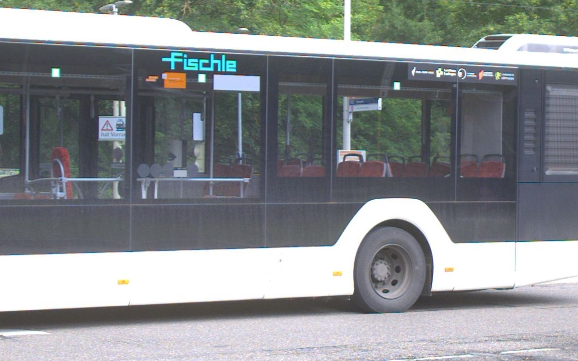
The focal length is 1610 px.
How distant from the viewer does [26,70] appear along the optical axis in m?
14.8

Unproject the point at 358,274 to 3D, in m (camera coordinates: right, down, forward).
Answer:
(0.72, 0.96, 16.57)

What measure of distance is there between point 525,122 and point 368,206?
2.40 metres

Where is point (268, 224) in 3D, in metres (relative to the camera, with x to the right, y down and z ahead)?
(-0.21, 0.44, 16.22)

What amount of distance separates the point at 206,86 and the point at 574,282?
521cm

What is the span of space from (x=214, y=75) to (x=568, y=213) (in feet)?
16.1

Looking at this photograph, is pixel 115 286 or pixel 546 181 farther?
pixel 546 181

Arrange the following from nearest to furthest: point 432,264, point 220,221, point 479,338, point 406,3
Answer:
point 479,338, point 220,221, point 432,264, point 406,3

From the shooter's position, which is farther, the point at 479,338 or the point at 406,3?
the point at 406,3

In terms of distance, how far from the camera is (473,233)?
17.6m

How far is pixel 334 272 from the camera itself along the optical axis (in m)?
16.6

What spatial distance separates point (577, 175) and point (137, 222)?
5708 millimetres

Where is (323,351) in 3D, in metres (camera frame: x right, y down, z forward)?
(0.30, 1.46, 13.84)

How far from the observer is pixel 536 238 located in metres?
18.1

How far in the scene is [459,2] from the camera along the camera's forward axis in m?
55.7

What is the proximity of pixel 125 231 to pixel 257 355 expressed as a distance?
251 centimetres

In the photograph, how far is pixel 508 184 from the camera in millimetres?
17846

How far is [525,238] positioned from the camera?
1793 cm

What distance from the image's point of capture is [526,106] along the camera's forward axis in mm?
18081

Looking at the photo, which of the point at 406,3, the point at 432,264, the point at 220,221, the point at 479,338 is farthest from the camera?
the point at 406,3

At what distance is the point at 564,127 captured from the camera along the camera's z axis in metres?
18.4

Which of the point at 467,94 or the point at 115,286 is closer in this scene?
the point at 115,286

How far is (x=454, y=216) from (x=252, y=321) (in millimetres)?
2732
